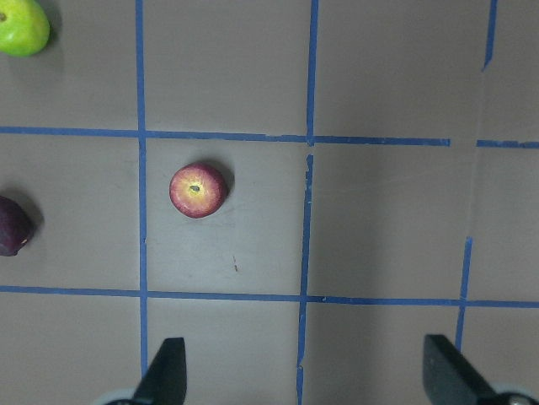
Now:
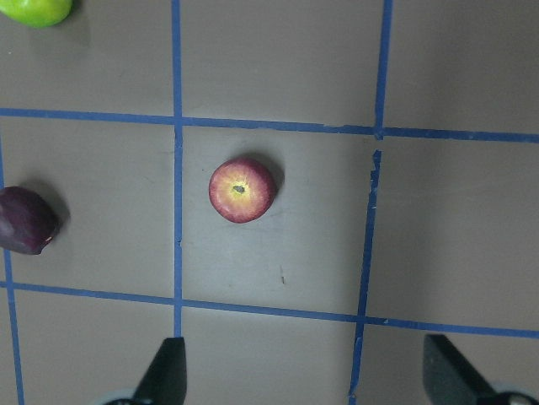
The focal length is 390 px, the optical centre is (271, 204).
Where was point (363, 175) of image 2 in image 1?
[301, 171]
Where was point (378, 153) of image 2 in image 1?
[310, 157]
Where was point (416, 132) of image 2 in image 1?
[338, 140]
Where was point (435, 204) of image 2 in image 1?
[357, 194]
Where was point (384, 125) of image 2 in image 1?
[314, 134]
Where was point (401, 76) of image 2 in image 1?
[324, 99]
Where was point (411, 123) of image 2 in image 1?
[334, 133]
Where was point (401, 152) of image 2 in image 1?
[328, 154]
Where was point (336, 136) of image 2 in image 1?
[279, 143]
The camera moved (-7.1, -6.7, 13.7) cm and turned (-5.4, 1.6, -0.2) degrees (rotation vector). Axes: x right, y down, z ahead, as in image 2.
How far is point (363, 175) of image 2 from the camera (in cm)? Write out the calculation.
Same point in image 1: (301, 171)
Lens distortion: small
With the camera's turn undone = (301, 171) rotated by (5.4, -1.6, 0.2) degrees = (291, 134)
Shift in x = 291 - 363 = -72 px
Pixels from centre = 291 - 271 = 20 px
Depth = (focal length * move right - pixels from centre * move ahead) / shift = (390 * (-7.1) - 20 * 13.7) / (-72) = (-2769 - 274) / (-72) = -3043 / (-72) = 42.3 cm
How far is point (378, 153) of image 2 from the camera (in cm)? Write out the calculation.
Same point in image 1: (310, 157)
Lens distortion: small
With the camera's turn undone = (310, 157) rotated by (5.4, -1.6, 0.2) degrees = (300, 119)
Shift in x = 300 - 378 = -78 px
Pixels from centre = 300 - 271 = 29 px
Depth = (focal length * move right - pixels from centre * move ahead) / shift = (390 * (-7.1) - 29 * 13.7) / (-78) = (-2769 - 397.3) / (-78) = -3166.3 / (-78) = 40.6 cm
